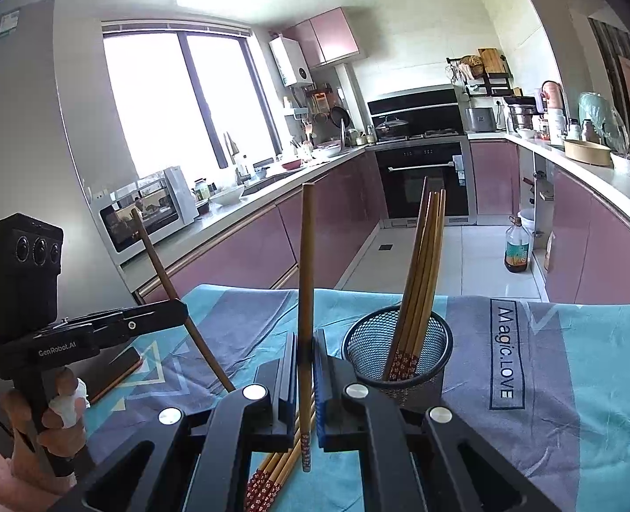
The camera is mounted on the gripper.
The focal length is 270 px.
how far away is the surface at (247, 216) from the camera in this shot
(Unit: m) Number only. 1.05
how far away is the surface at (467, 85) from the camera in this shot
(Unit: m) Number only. 1.83
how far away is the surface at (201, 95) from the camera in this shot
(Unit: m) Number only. 1.58
